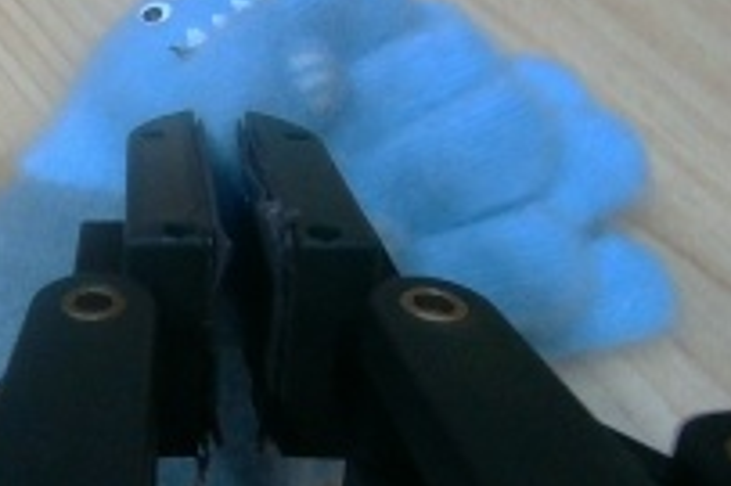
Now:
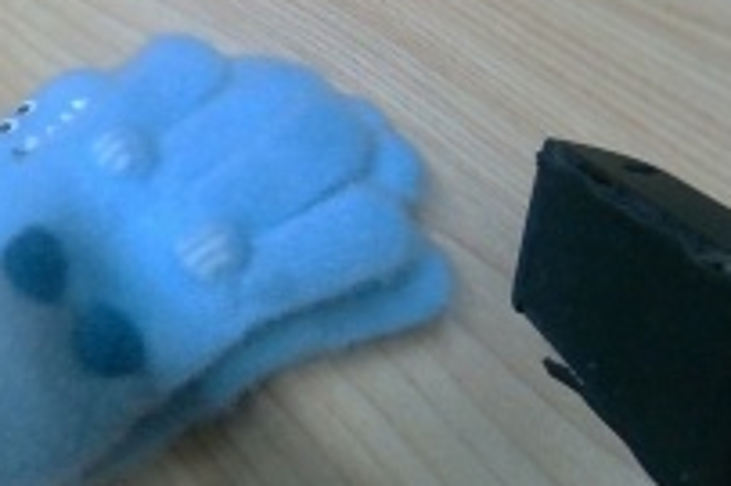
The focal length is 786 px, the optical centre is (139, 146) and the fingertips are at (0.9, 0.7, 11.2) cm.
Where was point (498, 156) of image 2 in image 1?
[720, 151]
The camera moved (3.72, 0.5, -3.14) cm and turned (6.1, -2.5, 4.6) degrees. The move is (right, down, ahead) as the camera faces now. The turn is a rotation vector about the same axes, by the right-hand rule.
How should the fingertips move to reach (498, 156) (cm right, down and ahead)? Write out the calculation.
Match in image 1: (720, 151)
Lens distortion: small
With the camera's turn undone = (720, 151) rotated by (-6.1, 2.5, -4.6) degrees = (779, 187)
Parallax in x = 779 - 498 = 281 px
Pixels from centre = 779 - 139 = 640 px
Depth = (focal length * move right - pixels from centre * move ahead) / parallax = (786 * 3.72 - 640 * (-3.14)) / 281 = (2923.92 - (-2009.6)) / 281 = 4933.52 / 281 = 17.6 cm
Right of the camera = (x - centre x) * depth / focal length = (498 - 139) * 17.6 / 786 = 8.0 cm
Down from the camera = (y - centre y) * depth / focal length = (156 - 146) * 17.6 / 786 = 0.2 cm
Offset = (right, down, depth) - fingertips = (8.0, 0.2, 17.6) - (0.9, 0.7, 11.2) = (7.1, -0.5, 6.4) cm
Between the fingers? no
